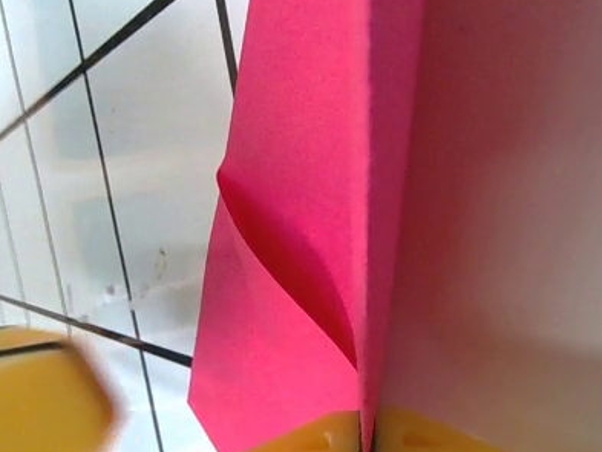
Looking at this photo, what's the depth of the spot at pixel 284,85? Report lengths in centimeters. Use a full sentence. Measured from the camera, the spot at pixel 284,85 is 11.8 cm away.
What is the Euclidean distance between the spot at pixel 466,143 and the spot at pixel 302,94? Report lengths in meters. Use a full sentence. The spot at pixel 302,94 lies at a distance from the spot at pixel 466,143 of about 0.038 m.
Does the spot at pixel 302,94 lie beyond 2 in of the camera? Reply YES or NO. YES
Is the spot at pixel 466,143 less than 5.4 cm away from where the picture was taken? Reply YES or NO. NO
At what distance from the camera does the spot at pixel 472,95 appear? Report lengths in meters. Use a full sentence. Measured from the camera, the spot at pixel 472,95 is 0.084 m away.
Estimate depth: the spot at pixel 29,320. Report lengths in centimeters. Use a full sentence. The range from the camera to the spot at pixel 29,320 is 39.0 cm.
